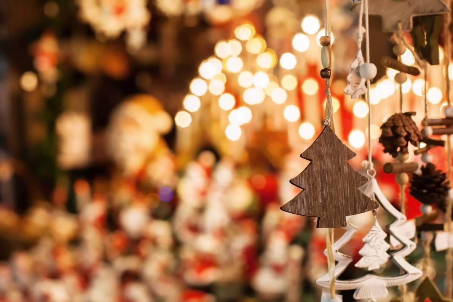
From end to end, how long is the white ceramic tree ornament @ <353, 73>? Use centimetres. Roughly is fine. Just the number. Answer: 6
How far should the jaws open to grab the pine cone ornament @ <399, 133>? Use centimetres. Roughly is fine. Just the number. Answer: 4
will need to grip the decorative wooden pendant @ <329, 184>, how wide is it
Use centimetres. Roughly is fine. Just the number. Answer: 8
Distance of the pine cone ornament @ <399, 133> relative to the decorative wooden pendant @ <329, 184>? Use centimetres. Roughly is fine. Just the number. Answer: 9
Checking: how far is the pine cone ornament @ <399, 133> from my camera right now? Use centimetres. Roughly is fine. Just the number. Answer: 60
